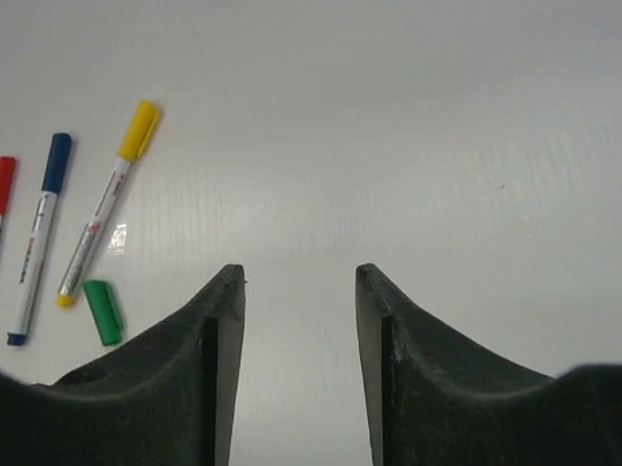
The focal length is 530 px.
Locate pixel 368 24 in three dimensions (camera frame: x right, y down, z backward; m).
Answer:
(0.036, -0.129, -0.323)

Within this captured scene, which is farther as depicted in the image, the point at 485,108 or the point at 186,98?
the point at 186,98

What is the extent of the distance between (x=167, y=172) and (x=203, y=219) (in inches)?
1.67

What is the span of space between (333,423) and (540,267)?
0.430ft

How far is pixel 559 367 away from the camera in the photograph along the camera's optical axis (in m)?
0.254

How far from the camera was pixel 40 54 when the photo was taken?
0.384m

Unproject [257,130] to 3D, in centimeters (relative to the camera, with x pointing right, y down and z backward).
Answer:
(-3.3, -6.3, -32.4)

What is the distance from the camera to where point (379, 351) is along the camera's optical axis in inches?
3.99

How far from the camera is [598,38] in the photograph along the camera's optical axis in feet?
0.941

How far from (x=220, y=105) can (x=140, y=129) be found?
0.179ft

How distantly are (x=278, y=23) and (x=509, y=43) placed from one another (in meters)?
0.144

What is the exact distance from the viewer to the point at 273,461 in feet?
0.900

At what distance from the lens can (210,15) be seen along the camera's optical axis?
0.355m

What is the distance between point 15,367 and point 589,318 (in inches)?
12.92

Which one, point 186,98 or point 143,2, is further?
point 143,2

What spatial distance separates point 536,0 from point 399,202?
143 mm

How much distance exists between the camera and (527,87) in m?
0.290

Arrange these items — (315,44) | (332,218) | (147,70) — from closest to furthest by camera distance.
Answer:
(332,218) → (315,44) → (147,70)

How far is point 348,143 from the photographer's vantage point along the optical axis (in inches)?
12.11

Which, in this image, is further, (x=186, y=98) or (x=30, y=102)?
(x=30, y=102)

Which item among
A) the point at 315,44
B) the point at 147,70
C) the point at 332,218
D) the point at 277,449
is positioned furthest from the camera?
the point at 147,70

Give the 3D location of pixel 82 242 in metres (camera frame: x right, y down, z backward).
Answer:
(-0.142, 0.006, -0.324)

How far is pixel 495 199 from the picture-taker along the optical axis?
0.280 meters
